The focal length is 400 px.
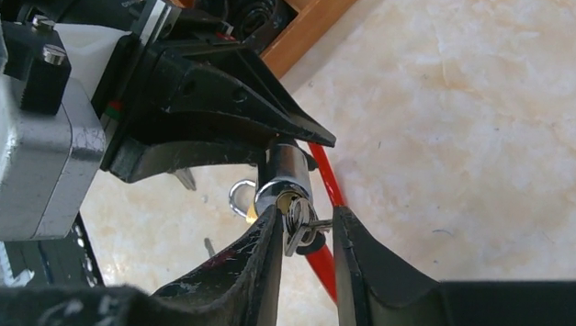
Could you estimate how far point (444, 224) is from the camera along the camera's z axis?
0.357 metres

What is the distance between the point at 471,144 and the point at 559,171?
0.077 meters

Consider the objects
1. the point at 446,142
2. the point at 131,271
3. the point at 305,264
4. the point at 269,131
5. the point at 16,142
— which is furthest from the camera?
the point at 131,271

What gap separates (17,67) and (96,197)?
45.9cm

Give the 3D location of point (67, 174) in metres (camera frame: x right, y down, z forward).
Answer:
(-0.061, 0.003, 0.116)

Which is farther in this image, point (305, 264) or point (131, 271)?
point (131, 271)

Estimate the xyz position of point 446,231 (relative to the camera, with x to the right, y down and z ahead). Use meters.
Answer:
(0.146, 0.063, 0.354)

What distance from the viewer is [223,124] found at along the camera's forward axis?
0.699 feet

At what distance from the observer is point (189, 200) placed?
472mm

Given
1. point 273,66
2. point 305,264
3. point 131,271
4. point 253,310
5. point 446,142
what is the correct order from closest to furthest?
1. point 253,310
2. point 446,142
3. point 305,264
4. point 273,66
5. point 131,271

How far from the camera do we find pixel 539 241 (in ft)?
1.059

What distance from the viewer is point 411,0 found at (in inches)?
16.31

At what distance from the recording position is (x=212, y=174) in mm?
467

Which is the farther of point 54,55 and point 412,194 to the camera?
point 412,194

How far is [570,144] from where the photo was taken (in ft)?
1.074

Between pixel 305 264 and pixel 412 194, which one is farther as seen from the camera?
pixel 305 264

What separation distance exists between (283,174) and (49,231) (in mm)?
84

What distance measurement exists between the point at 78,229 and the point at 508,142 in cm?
51.2

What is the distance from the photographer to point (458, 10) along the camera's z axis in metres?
0.392

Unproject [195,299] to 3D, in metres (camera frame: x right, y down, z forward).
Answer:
(-0.015, 0.023, 0.067)

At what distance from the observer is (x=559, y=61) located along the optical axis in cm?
34.4

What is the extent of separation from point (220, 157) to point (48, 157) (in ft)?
0.340

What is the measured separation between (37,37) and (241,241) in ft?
0.262
